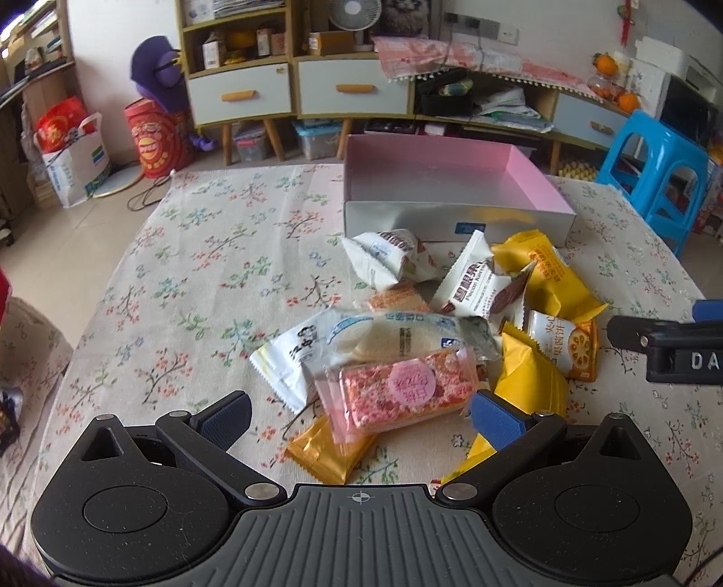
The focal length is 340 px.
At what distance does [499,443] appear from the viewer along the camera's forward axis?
0.345 ft

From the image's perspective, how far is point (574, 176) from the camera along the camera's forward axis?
1.136 m

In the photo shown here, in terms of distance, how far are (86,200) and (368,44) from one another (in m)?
1.403

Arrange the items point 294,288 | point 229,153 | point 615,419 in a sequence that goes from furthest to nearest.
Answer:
point 229,153, point 294,288, point 615,419

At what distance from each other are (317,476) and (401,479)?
0.051 m

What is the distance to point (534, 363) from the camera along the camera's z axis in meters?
0.186

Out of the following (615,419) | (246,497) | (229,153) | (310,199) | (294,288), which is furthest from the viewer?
(229,153)

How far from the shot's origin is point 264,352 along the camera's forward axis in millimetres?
242

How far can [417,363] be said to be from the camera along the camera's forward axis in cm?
19.5

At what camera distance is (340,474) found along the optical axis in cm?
18.6

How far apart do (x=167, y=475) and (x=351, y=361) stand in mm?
154

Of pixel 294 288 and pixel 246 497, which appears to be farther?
pixel 294 288

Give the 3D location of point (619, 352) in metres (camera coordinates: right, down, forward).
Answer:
(0.237, 0.037, 0.243)

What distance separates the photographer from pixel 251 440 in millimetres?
205

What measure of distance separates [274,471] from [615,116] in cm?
153.9

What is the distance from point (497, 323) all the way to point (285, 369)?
0.503 ft

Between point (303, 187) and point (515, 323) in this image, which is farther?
point (303, 187)

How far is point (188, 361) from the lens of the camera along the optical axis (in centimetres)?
24.4

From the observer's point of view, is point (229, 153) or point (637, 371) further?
point (229, 153)

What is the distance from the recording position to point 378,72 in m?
0.889

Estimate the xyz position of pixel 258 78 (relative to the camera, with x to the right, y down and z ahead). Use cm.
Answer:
(-34.3, -77.3, 88.2)

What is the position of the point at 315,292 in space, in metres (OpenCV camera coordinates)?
(-0.041, -0.017, 0.293)

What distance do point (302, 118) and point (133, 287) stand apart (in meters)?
0.964
